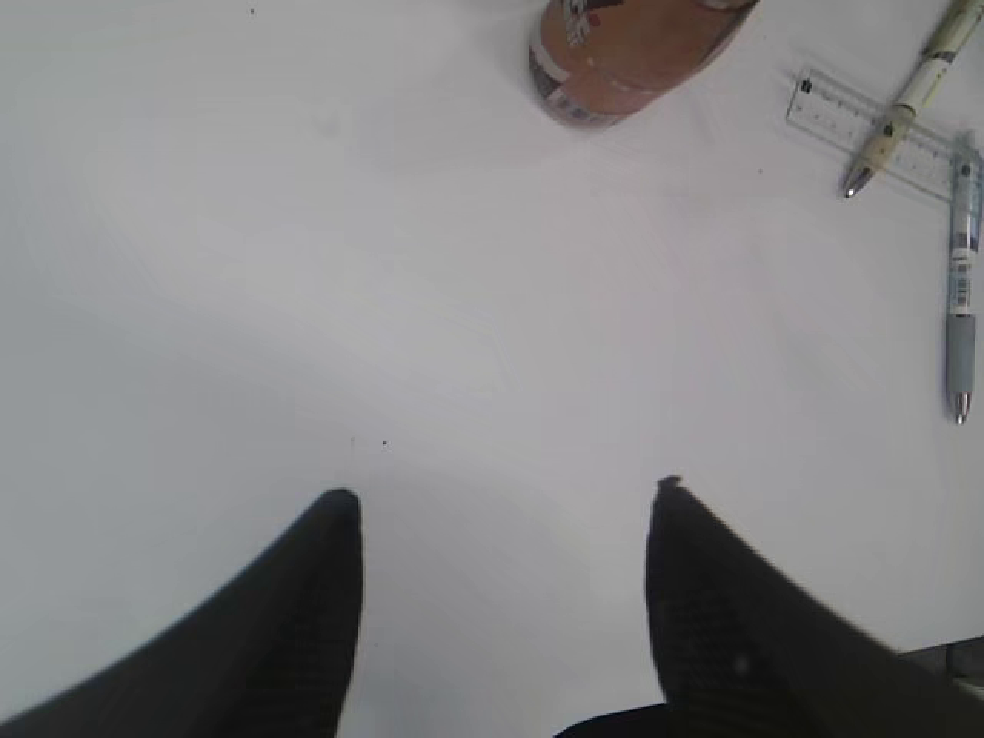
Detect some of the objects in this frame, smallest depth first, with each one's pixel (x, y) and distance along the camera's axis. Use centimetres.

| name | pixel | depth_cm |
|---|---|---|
| brown bottle | [594, 62] | 26.7 |
| clear plastic ruler | [821, 106] | 36.1 |
| beige pen | [878, 145] | 36.4 |
| gray pen | [969, 165] | 38.4 |

